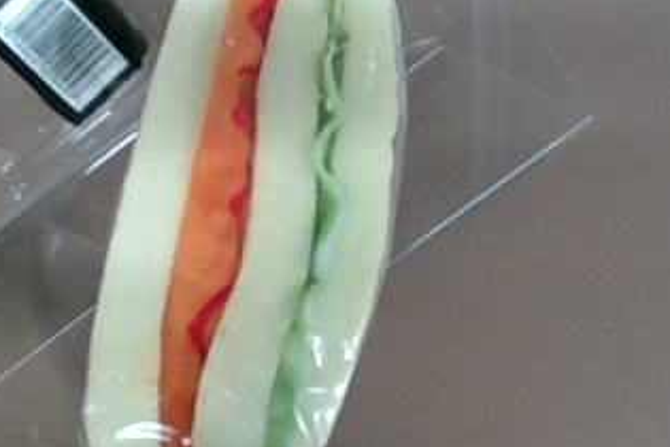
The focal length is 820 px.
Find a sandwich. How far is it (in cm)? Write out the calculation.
Position in the image: (247, 241)
Opposite edges: (105, 264), (368, 327)
Apparent size = sqrt((368 - 105)^2 + (327 - 264)^2) = 270 px
Actual size: about 5.0 cm
Depth = focal length * actual size / apparent size = 820 * 5.0 / 270 = 15.2 cm
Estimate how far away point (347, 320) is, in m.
0.152
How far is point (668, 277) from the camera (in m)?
0.396
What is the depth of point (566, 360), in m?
0.407
